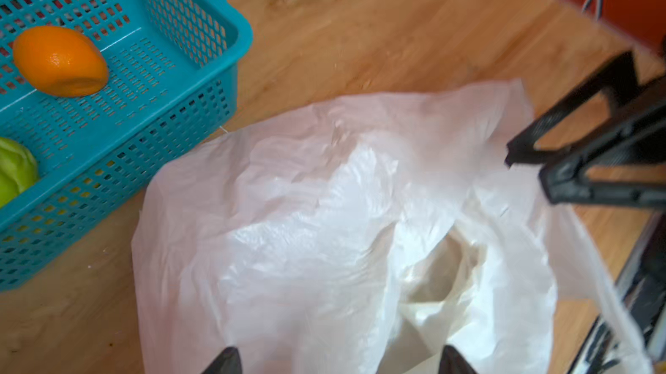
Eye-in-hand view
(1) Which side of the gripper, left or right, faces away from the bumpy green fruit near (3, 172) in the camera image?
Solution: right
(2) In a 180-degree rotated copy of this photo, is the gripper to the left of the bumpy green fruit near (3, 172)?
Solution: yes
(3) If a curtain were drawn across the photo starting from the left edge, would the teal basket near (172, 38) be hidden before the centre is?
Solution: yes
